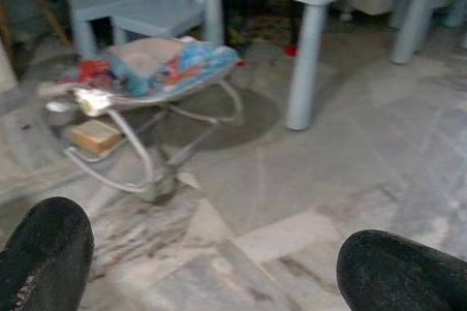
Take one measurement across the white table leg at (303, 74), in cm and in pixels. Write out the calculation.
Real size ≈ 39.3 cm
Edges: (296, 130), (314, 5)
Size in pixels = √((314 − 296)² + (130 − 5)²) = 126 px
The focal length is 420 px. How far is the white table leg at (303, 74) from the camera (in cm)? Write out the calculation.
Distance = focal length × real size / size in pixels = 420 × 39.3 / 126 = 131.0 cm
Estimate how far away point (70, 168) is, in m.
1.363
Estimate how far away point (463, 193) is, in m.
1.215
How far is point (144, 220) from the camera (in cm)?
119.8
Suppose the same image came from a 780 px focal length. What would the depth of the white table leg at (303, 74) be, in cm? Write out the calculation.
Distance = focal length × real size / size in pixels = 780 × 39.3 / 126 = 243.3 cm
